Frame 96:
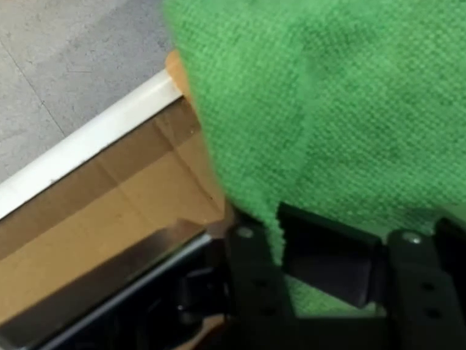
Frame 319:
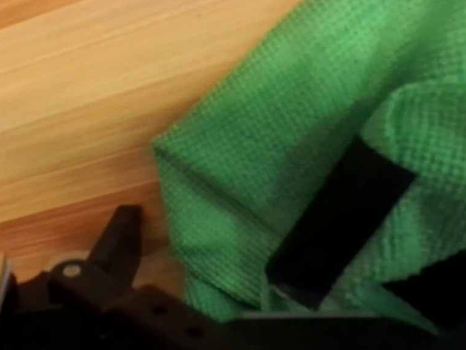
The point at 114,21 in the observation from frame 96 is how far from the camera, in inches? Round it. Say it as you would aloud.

twenty-nine inches

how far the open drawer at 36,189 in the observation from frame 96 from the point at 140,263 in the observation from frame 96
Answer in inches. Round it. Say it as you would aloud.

five inches

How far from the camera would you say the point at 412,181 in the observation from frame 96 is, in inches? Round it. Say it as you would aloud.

six inches

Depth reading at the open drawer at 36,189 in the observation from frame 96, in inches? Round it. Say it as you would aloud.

eight inches

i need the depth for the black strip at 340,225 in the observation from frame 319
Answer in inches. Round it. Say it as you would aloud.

five inches

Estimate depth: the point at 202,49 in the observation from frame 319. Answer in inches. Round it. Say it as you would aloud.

five inches

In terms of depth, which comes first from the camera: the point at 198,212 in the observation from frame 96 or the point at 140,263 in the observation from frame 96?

the point at 140,263 in the observation from frame 96

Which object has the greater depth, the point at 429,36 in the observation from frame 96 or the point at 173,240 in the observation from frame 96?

the point at 429,36 in the observation from frame 96

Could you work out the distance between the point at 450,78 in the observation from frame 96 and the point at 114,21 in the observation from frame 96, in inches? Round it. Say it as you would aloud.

twenty-seven inches

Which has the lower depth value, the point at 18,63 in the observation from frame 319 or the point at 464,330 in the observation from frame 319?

the point at 464,330 in the observation from frame 319

